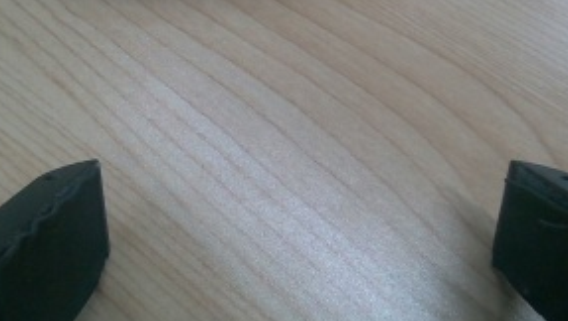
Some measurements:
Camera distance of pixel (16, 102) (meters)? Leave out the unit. 0.114
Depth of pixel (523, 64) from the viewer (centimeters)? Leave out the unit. 12.6
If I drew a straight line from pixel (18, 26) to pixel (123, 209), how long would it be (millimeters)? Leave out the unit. 72
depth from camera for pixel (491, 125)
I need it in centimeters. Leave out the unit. 11.6
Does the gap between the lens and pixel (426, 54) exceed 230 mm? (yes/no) no
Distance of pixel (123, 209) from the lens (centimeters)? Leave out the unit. 10.1
